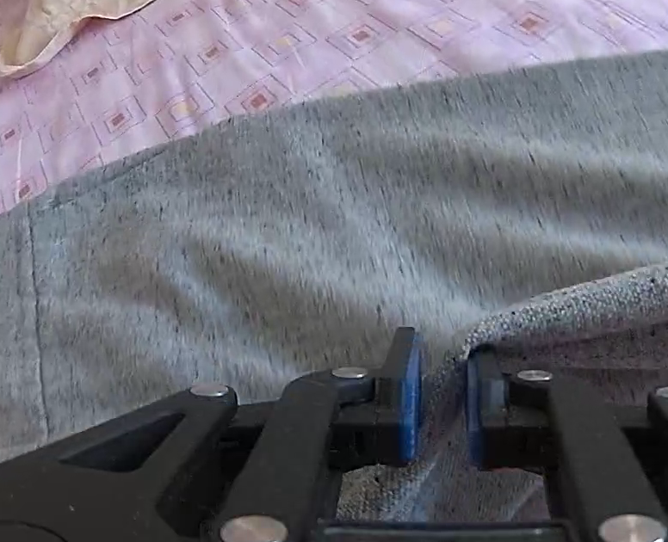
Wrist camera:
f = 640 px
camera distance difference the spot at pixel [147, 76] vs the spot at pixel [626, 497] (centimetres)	37.3
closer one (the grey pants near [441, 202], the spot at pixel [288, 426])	spot at pixel [288, 426]
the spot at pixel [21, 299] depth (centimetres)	32.3
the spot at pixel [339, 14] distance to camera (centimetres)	42.4
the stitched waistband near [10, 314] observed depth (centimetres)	31.8
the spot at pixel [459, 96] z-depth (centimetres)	33.2
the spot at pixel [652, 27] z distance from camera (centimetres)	35.1
